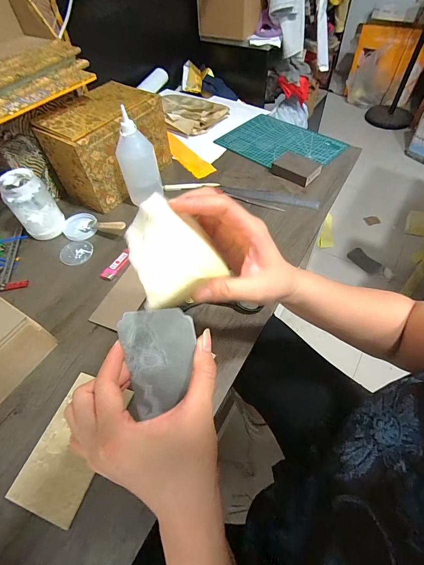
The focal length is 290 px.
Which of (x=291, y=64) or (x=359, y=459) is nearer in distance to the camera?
(x=359, y=459)

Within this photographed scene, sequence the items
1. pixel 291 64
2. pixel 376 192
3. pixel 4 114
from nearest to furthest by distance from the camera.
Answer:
pixel 4 114 < pixel 291 64 < pixel 376 192

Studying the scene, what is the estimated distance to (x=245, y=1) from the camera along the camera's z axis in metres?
1.041

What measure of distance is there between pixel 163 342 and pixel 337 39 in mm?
2052

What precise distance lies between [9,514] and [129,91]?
0.750 meters

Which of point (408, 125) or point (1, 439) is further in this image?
point (408, 125)

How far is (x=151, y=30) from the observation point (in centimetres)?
98.8

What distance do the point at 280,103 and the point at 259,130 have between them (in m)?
0.782

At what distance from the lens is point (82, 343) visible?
1.514ft

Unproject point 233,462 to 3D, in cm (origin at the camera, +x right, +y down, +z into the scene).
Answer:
(6.9, 58.5, 93.1)

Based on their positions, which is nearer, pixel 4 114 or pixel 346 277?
pixel 4 114

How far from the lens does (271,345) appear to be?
57.7 centimetres

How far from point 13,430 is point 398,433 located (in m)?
0.459

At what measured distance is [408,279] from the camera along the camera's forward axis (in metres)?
1.354

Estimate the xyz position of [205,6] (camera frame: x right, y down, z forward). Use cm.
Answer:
(-2.3, -100.0, 103.9)

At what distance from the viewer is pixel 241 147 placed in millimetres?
784

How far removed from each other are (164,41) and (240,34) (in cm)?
32.5

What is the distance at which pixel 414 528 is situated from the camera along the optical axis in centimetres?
18.0

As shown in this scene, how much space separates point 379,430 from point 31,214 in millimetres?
636

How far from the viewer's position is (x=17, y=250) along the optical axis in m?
0.588

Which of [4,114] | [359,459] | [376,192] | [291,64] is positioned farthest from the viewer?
[376,192]

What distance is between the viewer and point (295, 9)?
103.1cm

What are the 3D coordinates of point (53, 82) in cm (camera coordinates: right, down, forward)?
(-29.6, -37.3, 53.5)
